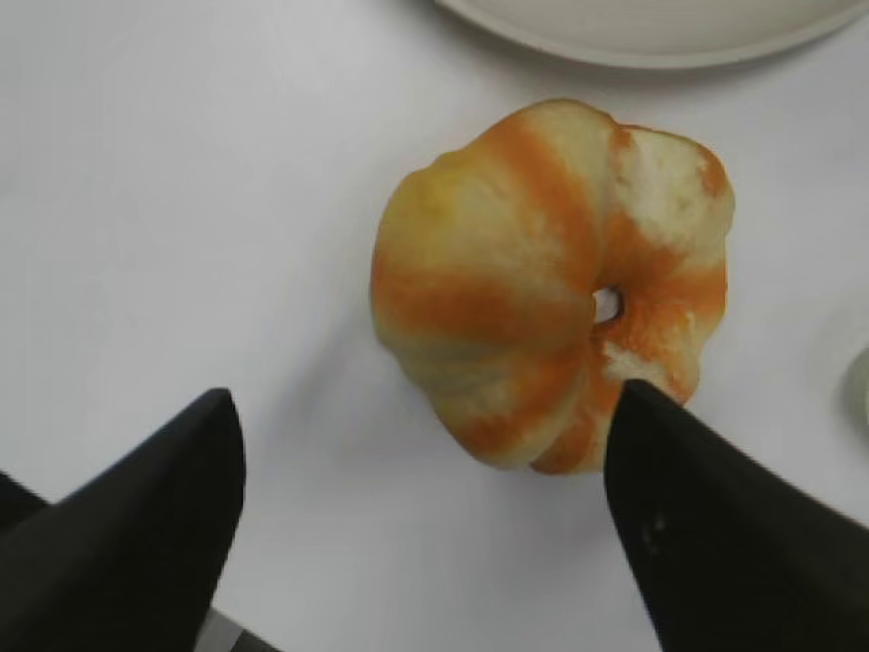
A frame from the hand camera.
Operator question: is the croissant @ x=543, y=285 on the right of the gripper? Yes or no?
yes
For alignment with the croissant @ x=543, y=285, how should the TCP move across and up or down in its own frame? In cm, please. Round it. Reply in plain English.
Aligning the claw with the croissant @ x=543, y=285 in gripper coordinates takes 2 cm to the right and 2 cm up.
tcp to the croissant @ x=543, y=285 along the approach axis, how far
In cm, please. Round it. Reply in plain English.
The approach-axis offset between the TCP and the croissant @ x=543, y=285 is 2 cm.
